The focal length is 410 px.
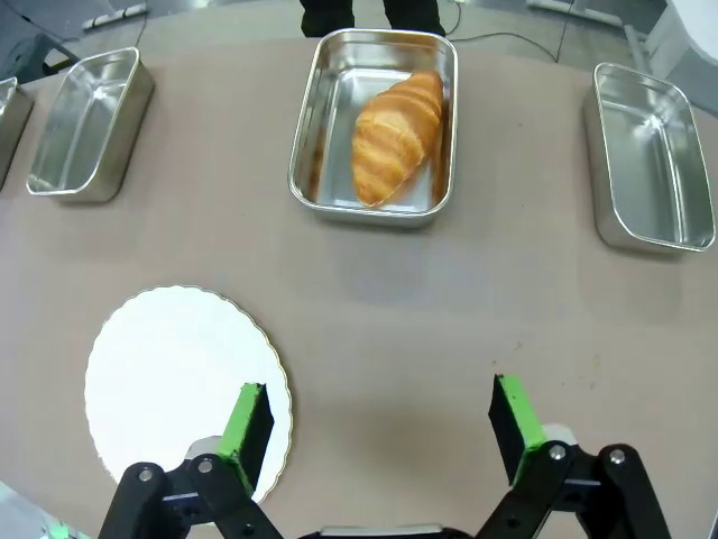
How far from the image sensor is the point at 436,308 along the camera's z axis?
334 millimetres

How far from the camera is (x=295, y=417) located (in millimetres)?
327

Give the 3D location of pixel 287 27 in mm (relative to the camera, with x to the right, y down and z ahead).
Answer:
(-309, -1072, 1498)

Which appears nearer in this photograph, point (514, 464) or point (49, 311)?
point (514, 464)

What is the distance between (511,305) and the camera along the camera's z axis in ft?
1.07

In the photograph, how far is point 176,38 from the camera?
156.7 cm

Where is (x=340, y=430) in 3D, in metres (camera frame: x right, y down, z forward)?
(-0.016, 0.127, 0.322)

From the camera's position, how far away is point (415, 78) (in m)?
0.34

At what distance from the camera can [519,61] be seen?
1.217 feet

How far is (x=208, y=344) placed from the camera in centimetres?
33.5

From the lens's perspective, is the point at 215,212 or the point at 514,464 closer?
the point at 514,464

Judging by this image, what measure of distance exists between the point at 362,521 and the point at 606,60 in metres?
1.84

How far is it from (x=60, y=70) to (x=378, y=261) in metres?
2.27

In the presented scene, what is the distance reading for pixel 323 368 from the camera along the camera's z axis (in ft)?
1.09

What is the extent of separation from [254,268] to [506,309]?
0.22 m

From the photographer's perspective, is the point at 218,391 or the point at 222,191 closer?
the point at 218,391

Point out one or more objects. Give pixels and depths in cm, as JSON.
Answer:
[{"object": "round white scalloped plate", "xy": [168, 383], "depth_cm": 33.5}, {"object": "brown table", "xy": [471, 292], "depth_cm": 33.3}, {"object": "container", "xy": [310, 146], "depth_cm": 34.0}, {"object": "bread", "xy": [396, 135], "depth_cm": 31.7}]

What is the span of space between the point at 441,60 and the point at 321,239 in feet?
0.67
